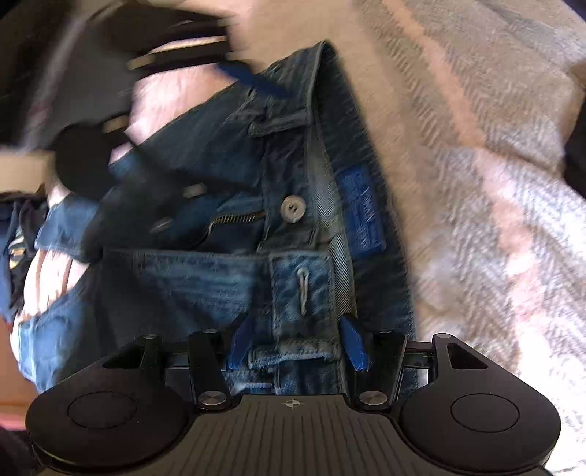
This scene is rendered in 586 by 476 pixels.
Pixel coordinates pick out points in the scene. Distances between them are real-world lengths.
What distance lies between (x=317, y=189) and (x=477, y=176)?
0.118m

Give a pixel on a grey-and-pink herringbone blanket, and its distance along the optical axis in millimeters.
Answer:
(493,204), 146 millimeters

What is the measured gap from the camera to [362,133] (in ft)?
0.638

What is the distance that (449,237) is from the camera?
15.8 centimetres

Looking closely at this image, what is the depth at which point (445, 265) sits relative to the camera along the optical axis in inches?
6.10

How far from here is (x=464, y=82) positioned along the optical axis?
6.75 inches

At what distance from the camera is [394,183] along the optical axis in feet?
0.603

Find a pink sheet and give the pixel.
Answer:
(172, 95)

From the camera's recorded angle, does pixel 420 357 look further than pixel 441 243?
No

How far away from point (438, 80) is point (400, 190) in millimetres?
127

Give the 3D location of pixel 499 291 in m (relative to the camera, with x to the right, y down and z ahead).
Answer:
(0.130, 0.021, 0.133)

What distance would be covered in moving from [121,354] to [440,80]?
0.959 feet

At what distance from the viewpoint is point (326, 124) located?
0.208m

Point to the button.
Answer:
[293, 207]

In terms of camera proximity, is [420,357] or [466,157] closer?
[420,357]

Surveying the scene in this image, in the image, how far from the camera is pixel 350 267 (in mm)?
171

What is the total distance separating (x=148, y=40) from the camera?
3.71 inches

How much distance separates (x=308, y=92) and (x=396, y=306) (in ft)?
0.607

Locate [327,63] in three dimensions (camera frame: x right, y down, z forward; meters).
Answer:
(0.040, -0.195, 0.226)
